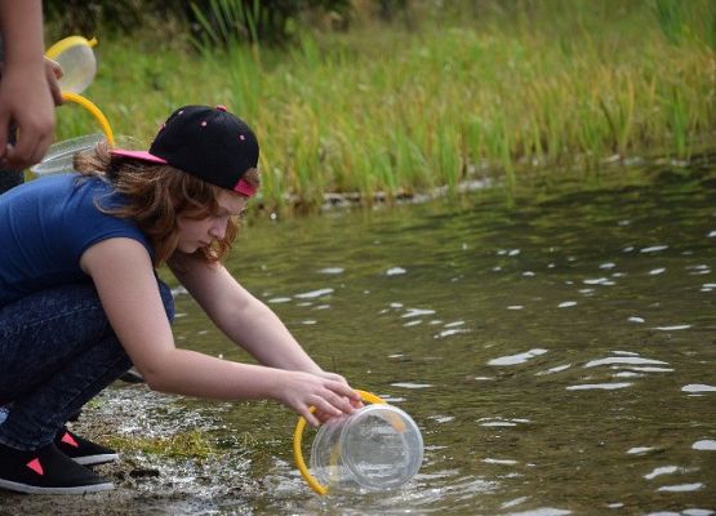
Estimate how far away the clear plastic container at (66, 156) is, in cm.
600.7
